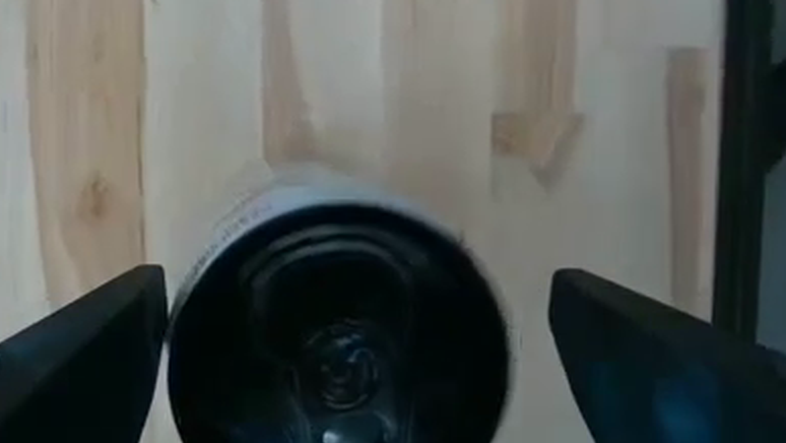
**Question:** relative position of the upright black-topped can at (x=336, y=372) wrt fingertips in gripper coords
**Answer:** left: 0.004 m, then down: 0.011 m, then back: 0.006 m

